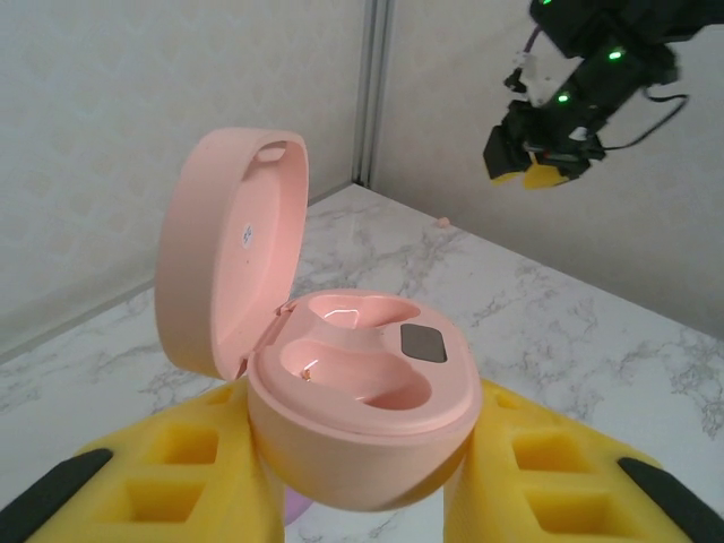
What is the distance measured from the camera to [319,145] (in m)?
0.766

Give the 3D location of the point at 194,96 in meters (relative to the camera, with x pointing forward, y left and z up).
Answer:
(0.523, 0.195, 0.207)

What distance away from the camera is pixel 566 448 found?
64 mm

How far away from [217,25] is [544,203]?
53.4 centimetres

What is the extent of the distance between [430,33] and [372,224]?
316mm

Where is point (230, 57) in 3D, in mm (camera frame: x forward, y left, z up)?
(539, 157, 262)

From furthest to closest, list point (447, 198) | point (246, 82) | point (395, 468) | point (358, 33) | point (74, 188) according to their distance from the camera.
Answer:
point (447, 198) → point (358, 33) → point (246, 82) → point (74, 188) → point (395, 468)

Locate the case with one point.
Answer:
(362, 419)

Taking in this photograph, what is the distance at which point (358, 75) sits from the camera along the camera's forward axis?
2.523 feet

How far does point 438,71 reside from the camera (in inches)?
28.38

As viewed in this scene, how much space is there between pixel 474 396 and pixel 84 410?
452mm

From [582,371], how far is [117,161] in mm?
573

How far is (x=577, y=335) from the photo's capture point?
1.831ft

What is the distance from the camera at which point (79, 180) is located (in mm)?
456

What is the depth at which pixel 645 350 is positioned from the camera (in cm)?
54.7

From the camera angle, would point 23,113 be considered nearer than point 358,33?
Yes

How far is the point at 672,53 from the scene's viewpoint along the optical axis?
0.373 meters

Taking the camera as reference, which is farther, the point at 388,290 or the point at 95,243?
the point at 388,290
